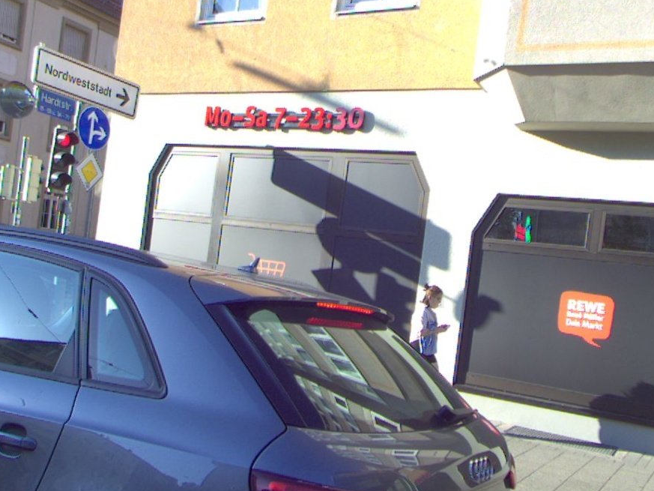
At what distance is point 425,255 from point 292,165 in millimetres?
2553

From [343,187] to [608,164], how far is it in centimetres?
354

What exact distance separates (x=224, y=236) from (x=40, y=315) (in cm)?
861

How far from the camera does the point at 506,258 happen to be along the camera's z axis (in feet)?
30.9

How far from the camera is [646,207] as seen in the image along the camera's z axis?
8.68m

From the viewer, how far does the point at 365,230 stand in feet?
33.9

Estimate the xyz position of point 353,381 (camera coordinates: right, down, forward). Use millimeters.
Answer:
(103, 508, 2845)

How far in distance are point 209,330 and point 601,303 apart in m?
7.66

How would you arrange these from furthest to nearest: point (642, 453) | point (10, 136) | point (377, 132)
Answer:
1. point (10, 136)
2. point (377, 132)
3. point (642, 453)

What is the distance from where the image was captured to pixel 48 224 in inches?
1248

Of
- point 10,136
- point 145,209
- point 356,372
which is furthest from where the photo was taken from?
point 10,136

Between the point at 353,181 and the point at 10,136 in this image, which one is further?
the point at 10,136

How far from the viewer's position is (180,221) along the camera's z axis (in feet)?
39.4

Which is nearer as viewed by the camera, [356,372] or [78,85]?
[356,372]

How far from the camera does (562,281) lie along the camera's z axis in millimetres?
9054

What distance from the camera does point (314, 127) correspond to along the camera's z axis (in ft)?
35.6

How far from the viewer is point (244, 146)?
450 inches

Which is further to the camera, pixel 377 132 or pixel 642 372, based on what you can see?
pixel 377 132

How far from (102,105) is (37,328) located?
27.9 ft

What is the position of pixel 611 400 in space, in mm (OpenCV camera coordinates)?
(3326, 1757, 8641)

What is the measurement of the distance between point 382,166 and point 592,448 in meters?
4.46

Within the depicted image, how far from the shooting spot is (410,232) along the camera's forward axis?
396 inches

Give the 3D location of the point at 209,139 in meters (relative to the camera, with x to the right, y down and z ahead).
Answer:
(-1.87, -1.60, 11.78)
